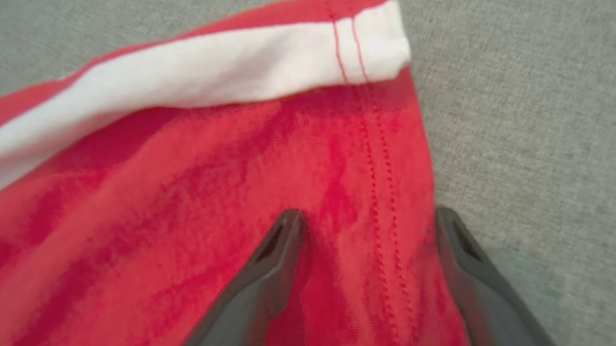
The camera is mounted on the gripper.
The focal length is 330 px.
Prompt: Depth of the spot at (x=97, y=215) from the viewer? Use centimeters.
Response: Looks like 11.6 centimeters.

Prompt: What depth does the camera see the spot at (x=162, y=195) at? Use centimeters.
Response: 11.4 centimeters or so.

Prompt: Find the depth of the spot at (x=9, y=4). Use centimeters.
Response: Estimated at 19.0 centimeters.

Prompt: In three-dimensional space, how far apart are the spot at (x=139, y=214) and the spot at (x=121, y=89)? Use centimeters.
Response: Roughly 3.9 centimeters in a straight line.

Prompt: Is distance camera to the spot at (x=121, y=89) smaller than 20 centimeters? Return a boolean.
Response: true

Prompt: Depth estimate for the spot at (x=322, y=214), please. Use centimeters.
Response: That's 10.1 centimeters.

